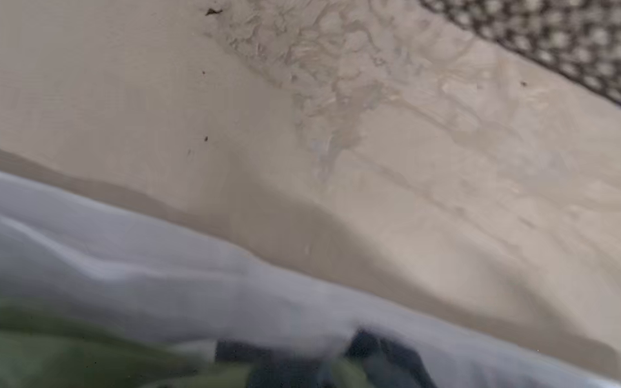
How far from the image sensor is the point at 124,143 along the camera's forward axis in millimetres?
139

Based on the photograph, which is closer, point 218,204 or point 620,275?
point 218,204

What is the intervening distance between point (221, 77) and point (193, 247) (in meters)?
0.056

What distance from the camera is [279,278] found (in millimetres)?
144

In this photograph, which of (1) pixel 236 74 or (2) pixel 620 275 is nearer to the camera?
(1) pixel 236 74

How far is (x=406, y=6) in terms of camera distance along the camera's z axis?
168mm

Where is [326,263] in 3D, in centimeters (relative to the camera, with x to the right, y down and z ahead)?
(0.4, 2.2, 15.5)

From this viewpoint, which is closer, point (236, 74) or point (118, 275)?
point (118, 275)

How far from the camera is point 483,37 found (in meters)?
0.176

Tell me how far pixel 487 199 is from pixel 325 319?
74 millimetres

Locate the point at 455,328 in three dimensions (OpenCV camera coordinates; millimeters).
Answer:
(48, 43, 162)

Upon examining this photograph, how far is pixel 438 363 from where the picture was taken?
0.505ft

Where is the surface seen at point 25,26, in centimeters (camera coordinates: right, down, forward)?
(-9.8, -5.4, 13.2)

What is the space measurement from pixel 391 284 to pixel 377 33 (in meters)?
0.086

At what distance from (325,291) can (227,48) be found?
0.086 metres

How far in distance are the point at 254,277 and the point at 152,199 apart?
0.137 ft

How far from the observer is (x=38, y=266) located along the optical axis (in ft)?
0.403

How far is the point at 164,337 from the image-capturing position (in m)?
0.134

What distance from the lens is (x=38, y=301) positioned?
0.123 m

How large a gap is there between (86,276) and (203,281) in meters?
0.036

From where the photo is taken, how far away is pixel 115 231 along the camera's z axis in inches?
5.17

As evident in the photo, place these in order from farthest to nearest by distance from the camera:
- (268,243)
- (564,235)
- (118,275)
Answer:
(564,235), (268,243), (118,275)

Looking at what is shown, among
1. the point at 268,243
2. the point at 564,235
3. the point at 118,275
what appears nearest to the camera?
the point at 118,275
